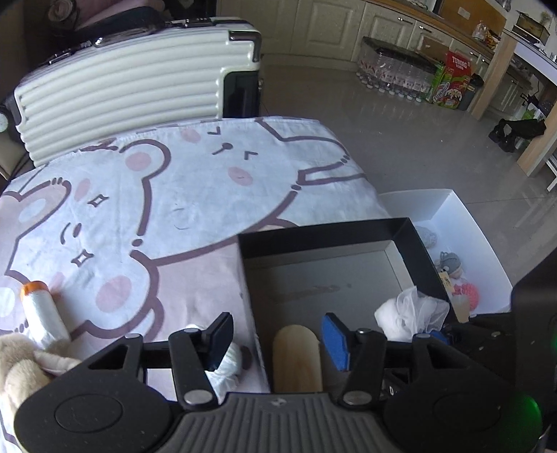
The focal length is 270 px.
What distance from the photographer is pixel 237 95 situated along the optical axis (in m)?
0.461

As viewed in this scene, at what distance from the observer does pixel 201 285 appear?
280 mm

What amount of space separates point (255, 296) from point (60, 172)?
1.382 ft

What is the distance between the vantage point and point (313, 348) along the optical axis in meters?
0.230

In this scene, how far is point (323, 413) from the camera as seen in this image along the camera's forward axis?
0.051 meters

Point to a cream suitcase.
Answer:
(134, 83)

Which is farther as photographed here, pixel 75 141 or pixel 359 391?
pixel 75 141

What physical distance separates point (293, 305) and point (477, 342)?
186mm

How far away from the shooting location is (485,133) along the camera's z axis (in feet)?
4.082

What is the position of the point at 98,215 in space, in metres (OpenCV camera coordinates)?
(-0.254, -0.023, 0.322)

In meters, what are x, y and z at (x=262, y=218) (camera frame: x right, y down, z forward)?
(-0.021, -0.010, 0.346)

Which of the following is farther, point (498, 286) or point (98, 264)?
point (498, 286)

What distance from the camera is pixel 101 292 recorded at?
25.7 centimetres

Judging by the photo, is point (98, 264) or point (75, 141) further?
point (75, 141)

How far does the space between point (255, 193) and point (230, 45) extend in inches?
10.37

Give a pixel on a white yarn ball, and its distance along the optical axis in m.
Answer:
[230, 365], 0.197 m

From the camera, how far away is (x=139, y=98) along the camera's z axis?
390 mm

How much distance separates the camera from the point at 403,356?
0.085m

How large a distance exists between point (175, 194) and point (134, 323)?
0.186 meters

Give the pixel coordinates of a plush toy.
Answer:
(15, 368)
